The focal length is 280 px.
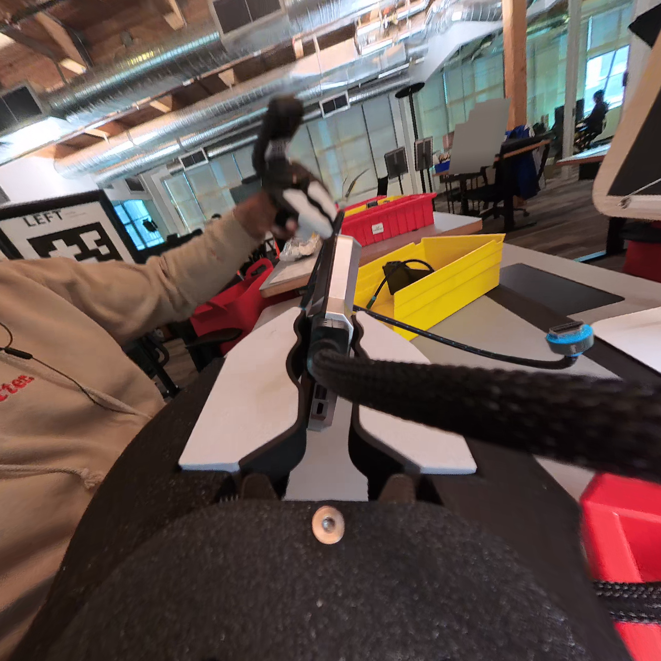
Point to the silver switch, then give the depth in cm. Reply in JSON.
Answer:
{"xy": [339, 282], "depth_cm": 11.8}

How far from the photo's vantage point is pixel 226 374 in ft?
0.29

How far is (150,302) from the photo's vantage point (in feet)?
1.63

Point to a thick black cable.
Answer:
[483,404]

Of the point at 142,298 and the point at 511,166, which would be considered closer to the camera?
the point at 142,298

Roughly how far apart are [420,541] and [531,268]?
71.1 centimetres

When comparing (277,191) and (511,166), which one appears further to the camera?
(511,166)

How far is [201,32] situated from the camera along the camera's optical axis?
2741 millimetres

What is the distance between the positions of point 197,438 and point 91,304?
0.50 metres

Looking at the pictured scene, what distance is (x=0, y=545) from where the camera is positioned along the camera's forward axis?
0.24 m

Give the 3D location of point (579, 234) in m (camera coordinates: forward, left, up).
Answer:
(2.511, -2.255, 0.871)

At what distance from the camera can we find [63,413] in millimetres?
325

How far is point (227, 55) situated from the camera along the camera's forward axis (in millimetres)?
2955

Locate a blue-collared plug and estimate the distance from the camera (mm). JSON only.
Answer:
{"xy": [568, 339], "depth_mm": 217}

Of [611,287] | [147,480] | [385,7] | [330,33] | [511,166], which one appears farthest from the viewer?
[330,33]

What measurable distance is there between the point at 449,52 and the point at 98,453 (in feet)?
21.86

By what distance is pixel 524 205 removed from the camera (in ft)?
13.15

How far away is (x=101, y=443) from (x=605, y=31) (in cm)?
689.1

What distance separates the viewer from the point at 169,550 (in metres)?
0.05

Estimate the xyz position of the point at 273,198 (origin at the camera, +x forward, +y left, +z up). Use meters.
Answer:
(0.384, 0.079, 0.183)
